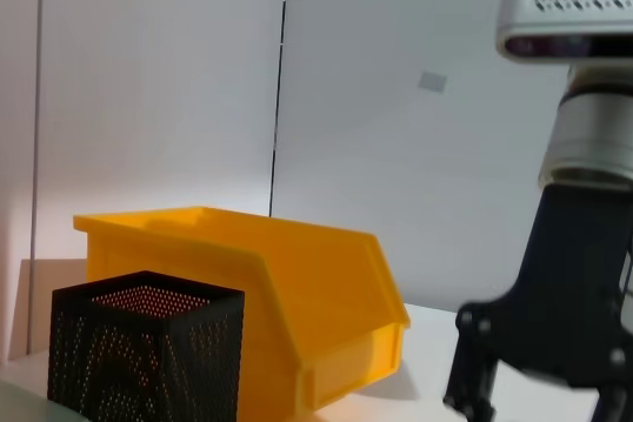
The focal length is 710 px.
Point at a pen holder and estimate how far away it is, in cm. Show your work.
Location: (146, 345)
Endpoints: (50, 366), (238, 377)
Apparent size = √((238 - 50)² + (377 - 366)²) = 188 px
Actual size ≈ 9.6 cm
Depth = focal length × actual size / apparent size = 710 × 9.6 / 188 = 36.3 cm
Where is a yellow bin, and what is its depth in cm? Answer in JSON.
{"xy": [326, 319], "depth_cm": 55.2}
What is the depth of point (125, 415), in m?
0.34
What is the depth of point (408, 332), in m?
0.71
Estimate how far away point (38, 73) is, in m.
0.56
